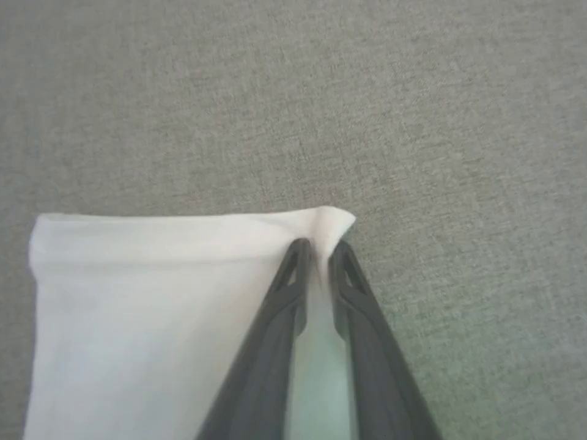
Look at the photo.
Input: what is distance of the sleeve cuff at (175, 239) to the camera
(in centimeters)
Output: approximately 10.2 centimetres
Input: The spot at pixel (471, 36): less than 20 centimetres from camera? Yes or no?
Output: yes
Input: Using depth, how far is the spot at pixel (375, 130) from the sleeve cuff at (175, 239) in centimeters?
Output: approximately 7.8 centimetres
